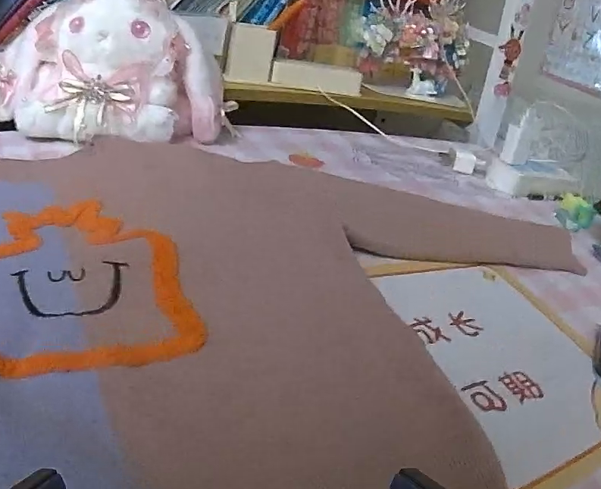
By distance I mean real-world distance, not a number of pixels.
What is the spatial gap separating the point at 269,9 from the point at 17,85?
1.120 feet

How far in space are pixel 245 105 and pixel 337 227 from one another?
320mm

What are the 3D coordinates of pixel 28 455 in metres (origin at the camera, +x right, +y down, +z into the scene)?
(-0.111, 0.084, 0.200)

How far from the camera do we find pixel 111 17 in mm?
479

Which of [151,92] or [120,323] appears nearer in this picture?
[120,323]

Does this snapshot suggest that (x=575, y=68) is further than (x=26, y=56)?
Yes

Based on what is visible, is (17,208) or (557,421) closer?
(557,421)

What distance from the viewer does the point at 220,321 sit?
0.308 meters

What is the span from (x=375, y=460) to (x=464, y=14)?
2.476 ft

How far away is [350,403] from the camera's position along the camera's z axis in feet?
0.896

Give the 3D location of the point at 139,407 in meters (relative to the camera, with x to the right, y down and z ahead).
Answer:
(-0.073, 0.073, 0.240)

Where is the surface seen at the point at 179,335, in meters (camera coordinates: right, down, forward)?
(-0.064, 0.047, 0.290)

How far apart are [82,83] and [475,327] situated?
0.397 meters

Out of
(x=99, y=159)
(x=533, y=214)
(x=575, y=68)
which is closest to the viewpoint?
(x=99, y=159)

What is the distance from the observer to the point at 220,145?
1.892 feet

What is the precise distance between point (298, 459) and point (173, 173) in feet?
0.957

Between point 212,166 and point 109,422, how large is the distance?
29.7 centimetres

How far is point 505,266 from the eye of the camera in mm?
478

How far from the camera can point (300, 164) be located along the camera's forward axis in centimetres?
57.6

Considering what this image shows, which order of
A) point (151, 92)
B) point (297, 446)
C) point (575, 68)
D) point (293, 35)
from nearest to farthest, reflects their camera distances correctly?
point (297, 446) < point (151, 92) < point (293, 35) < point (575, 68)

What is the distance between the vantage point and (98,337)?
0.274 metres

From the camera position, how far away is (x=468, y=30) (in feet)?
2.612

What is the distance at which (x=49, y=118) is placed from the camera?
0.490 m
